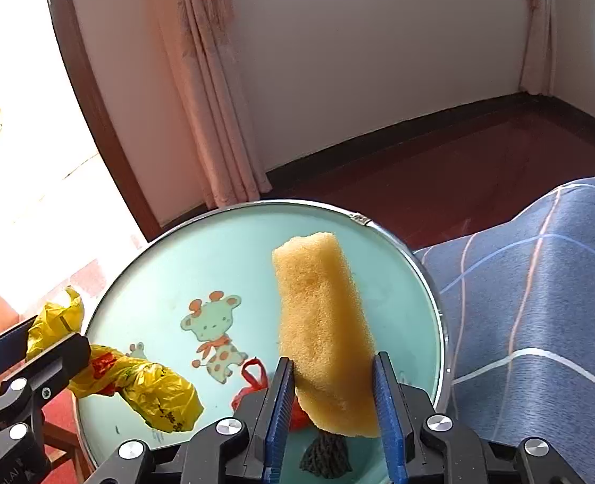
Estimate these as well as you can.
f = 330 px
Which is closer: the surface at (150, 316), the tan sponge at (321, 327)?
That's the tan sponge at (321, 327).
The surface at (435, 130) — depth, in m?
1.562 m.
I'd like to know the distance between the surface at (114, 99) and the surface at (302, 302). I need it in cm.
roughly 94.4 cm
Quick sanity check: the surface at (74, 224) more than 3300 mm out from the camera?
Nope
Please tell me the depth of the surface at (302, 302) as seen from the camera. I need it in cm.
It's 11.9 cm away.
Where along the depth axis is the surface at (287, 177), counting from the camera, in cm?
Roughly 127.0 cm.
